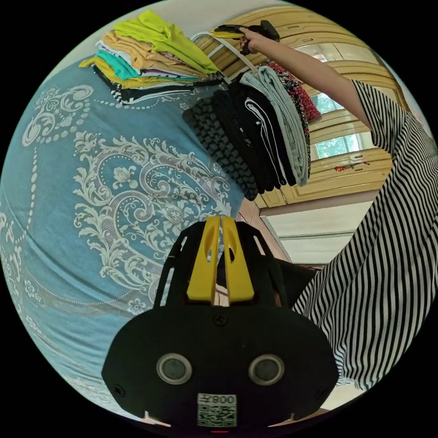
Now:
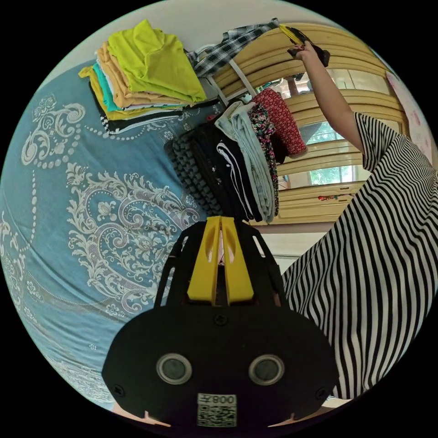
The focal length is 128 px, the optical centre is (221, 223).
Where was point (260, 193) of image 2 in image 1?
[294, 150]
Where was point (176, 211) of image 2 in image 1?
[205, 178]
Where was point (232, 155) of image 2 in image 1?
[263, 109]
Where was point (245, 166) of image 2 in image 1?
[276, 120]
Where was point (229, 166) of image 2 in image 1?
[259, 123]
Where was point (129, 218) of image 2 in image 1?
[153, 185]
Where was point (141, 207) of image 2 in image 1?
[167, 173]
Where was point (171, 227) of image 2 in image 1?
[202, 197]
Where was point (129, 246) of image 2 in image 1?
[155, 218]
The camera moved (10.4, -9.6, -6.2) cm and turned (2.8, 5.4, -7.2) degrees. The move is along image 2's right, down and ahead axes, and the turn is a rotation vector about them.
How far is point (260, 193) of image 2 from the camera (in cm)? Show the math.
Match in image 1: (294, 150)
Lens distortion: too large to triangulate
Depth by eye ~ 48.1 cm
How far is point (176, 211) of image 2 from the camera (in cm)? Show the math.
Match in image 1: (205, 178)
Lens distortion: small
Corrected for the turn = (205, 178) rotated by (-2.8, -5.4, 7.2) degrees = (198, 182)
Shift in y = 182 - 211 = -29 px
Pixels from centre = 182 - 223 = -41 px
Depth = (focal length * move down - pixels from centre * move ahead) / shift = (128 * (-9.6) - (-41) * (-6.2)) / (-29) = (-1228.8 - 254.2) / (-29) = -1483 / (-29) = 51.1 cm
